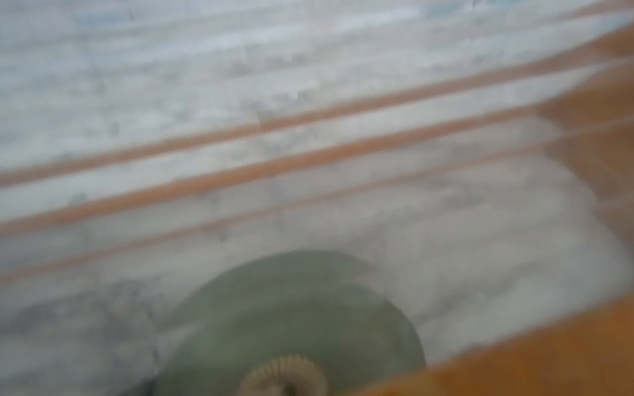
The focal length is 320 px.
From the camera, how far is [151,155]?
208 millimetres

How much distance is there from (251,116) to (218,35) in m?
0.09

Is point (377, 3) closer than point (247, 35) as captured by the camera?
No

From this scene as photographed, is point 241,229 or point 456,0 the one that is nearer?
point 241,229

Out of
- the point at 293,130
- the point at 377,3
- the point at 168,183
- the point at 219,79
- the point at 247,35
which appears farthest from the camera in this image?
the point at 377,3

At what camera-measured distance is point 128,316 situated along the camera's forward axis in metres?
0.17

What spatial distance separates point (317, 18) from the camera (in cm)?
28.2

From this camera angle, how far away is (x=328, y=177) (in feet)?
0.67

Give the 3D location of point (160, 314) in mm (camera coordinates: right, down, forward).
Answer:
(-84, 59, 169)

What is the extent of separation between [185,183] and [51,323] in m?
0.10

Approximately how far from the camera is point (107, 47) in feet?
0.83

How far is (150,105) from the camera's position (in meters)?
0.23

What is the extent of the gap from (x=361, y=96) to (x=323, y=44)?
0.06 meters

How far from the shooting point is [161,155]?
20.8 cm

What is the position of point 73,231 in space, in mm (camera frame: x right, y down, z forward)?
(-142, 19, 182)

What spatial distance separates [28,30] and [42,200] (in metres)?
0.16

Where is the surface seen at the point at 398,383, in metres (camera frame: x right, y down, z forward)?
(0.019, 0.040, 0.073)

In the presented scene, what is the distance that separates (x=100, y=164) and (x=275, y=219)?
120mm

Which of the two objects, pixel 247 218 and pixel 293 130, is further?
pixel 293 130

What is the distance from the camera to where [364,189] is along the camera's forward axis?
0.20 meters

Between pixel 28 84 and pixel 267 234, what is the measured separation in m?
0.21

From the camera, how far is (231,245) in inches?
7.25

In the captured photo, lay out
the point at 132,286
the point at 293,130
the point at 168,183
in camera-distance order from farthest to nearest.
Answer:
the point at 293,130, the point at 168,183, the point at 132,286
